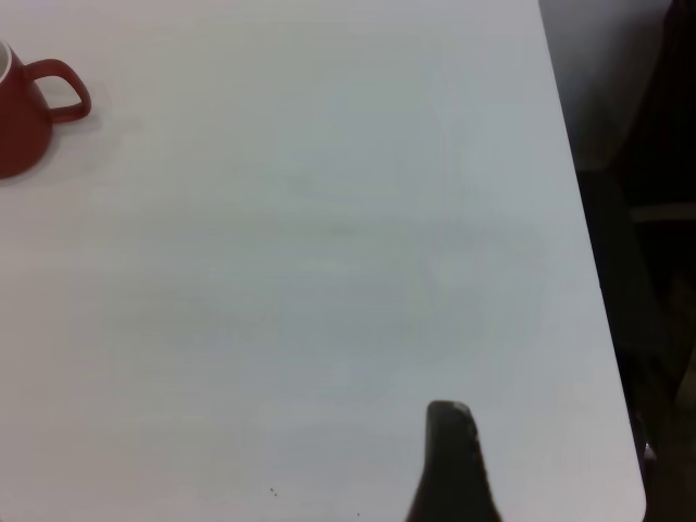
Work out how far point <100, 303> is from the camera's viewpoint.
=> about 19.4 inches
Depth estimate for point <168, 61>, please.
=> about 24.0 inches
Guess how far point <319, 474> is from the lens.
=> about 17.3 inches
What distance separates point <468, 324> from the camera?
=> about 19.4 inches
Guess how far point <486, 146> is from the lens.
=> about 22.6 inches
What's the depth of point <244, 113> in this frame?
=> about 22.9 inches
